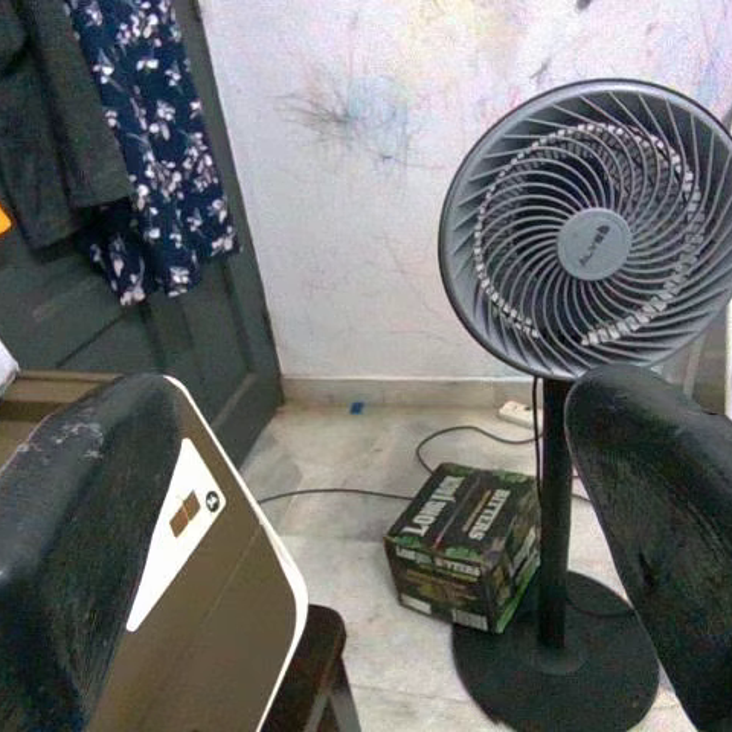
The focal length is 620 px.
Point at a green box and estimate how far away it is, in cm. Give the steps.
Location: (464, 545)
Endpoints: (442, 617), (484, 470)
Size in the image = sqrt((484 - 442)**2 + (617 - 470)**2) = 153 px
True size ~ 24.3 cm
Depth = focal length * true size / size in the image = 620 * 24.3 / 153 = 98.5 cm
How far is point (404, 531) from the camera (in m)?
0.967
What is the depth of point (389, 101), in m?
1.193
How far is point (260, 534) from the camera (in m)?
0.402
